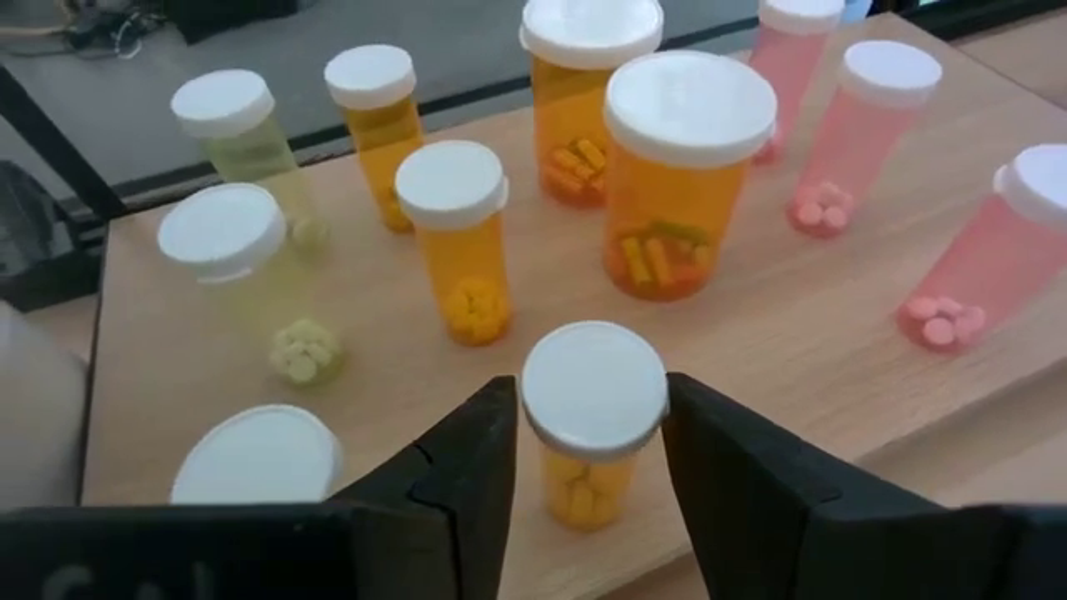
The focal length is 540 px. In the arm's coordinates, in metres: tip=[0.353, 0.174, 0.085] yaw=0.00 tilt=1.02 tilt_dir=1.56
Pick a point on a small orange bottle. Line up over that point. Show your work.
Small orange bottle: pixel (594, 415)
Spot straight below the gripper: (588, 399)
Error right in the picture ≈ -0.001 m
Error up in the picture ≈ -0.009 m
Picture right, in the arm's axes = (cos(yaw), sin(yaw)) = (cos(0.00), sin(0.00)) = (1.000, 0.000)
Picture up, in the arm's axes = (-sin(yaw), cos(yaw)) = (0.000, 1.000)
Move = error right × picture right + error up × picture up = -0.001 × (1.000, 0.000) + (-0.009) × (0.000, 1.000) = (-0.001, -0.009) m
Target = tip + move = (0.353, 0.174) + (-0.001, -0.009) = (0.352, 0.165) m
Distance to move = √((-0.001)² + (-0.009)²) = 0.009 m
Lined up already (within 0.02 m)? 0.009 < 0.02, so yes
